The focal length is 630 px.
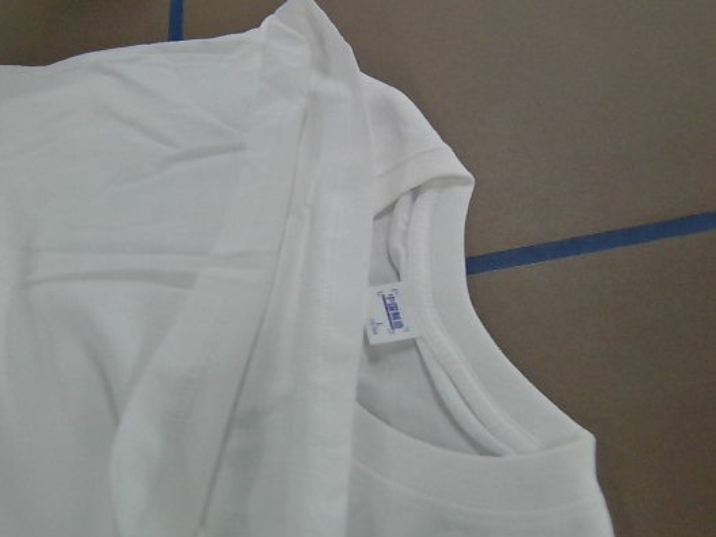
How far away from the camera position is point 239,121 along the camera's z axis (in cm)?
38.4

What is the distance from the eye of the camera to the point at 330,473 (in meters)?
0.252

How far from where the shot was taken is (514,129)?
0.351 meters

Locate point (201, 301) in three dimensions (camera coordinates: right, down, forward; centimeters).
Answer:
(-7.6, 1.6, 30.7)

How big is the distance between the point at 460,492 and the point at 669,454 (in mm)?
84

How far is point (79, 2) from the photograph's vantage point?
18.97 inches

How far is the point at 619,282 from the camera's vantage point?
28.9 cm

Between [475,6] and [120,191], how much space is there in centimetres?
25.7

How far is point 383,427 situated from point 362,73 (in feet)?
0.755

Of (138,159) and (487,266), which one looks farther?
(138,159)

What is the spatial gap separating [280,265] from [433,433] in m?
0.114

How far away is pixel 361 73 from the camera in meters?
0.393

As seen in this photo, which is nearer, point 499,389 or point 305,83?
point 499,389

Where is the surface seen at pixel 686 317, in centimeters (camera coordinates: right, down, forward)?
(14.6, 2.2, 27.4)

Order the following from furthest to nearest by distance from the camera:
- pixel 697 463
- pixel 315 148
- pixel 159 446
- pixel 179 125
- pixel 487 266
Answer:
pixel 179 125 → pixel 315 148 → pixel 487 266 → pixel 159 446 → pixel 697 463

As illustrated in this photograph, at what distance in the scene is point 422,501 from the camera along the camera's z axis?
244mm

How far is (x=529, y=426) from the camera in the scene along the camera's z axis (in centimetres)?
25.4

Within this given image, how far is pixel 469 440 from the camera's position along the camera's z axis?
0.255 metres

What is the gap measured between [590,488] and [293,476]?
4.57 inches

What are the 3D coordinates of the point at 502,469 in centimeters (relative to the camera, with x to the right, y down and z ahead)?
(5.7, 7.9, 24.6)

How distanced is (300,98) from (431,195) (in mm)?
116

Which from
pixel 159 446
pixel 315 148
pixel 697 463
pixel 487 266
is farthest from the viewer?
pixel 315 148

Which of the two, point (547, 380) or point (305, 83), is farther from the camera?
point (305, 83)
